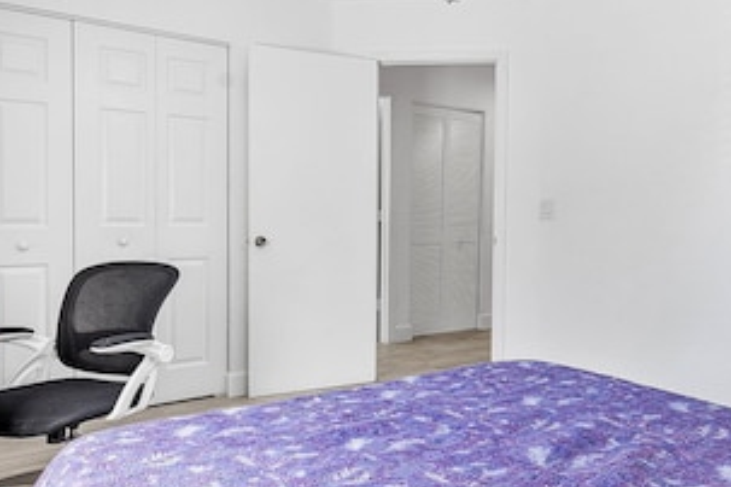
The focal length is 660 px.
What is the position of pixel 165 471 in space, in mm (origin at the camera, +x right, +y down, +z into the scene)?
(-358, 422, 1331)

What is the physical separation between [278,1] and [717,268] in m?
3.00

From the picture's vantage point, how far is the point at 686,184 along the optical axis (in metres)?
3.14

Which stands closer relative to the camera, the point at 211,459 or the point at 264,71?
the point at 211,459

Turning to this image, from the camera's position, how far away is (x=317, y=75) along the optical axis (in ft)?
13.5

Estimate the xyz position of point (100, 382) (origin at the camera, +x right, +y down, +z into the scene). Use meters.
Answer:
(-1.01, 0.54, 2.83)

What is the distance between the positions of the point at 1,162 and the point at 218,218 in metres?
1.09

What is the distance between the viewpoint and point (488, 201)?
632 cm

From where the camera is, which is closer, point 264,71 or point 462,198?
point 264,71

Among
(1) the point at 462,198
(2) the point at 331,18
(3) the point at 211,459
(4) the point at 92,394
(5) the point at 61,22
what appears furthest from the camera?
(1) the point at 462,198

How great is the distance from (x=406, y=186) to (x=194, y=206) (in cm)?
225

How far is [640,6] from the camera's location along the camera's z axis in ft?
11.0

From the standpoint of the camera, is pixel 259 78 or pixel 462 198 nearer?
pixel 259 78

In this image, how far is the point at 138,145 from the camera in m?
3.86

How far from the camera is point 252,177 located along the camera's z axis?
402 centimetres

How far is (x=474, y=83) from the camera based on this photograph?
608 cm

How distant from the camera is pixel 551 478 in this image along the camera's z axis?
1.22 metres

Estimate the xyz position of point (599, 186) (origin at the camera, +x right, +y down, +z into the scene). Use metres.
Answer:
(1.35, -0.33, 3.62)

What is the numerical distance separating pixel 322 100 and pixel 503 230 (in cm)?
140

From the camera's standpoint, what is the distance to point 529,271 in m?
4.06

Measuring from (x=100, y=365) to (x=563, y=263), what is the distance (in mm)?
2468

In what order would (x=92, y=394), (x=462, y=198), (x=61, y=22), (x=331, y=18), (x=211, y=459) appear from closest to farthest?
(x=211, y=459), (x=92, y=394), (x=61, y=22), (x=331, y=18), (x=462, y=198)

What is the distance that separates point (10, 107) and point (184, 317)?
4.56 feet
